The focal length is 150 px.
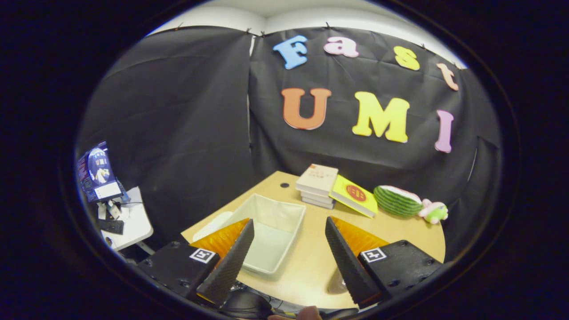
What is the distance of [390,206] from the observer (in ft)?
1.904

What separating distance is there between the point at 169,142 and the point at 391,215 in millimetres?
1393

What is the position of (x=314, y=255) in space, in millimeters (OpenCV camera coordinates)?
(90, 361, 412)

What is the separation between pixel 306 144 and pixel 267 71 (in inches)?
28.29

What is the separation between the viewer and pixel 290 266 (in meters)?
0.367

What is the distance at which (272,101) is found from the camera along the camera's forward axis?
963mm

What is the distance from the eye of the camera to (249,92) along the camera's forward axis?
3.192ft

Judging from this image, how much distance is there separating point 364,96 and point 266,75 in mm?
725

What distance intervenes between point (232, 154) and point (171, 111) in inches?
23.28

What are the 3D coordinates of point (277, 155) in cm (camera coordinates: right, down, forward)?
(-9.2, -8.8, 111.7)

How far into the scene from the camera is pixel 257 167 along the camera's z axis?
4.013 feet

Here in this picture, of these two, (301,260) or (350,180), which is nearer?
(301,260)

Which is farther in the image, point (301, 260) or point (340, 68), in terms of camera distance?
point (340, 68)

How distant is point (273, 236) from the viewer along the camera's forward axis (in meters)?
0.494

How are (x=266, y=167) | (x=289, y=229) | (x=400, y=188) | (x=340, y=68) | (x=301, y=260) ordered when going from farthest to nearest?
(x=266, y=167)
(x=400, y=188)
(x=340, y=68)
(x=289, y=229)
(x=301, y=260)

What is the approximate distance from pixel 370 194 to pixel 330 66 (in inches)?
37.43

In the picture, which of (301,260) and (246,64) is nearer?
(301,260)

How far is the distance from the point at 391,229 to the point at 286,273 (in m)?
0.513

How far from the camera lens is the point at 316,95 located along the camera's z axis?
2.752 feet

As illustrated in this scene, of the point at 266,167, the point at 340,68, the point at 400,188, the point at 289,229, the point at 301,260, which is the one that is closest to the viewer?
the point at 301,260

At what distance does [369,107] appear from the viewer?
0.727 m

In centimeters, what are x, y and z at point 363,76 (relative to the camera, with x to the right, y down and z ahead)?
(46.5, -63.9, 65.5)

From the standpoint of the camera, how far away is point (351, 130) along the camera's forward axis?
827 mm
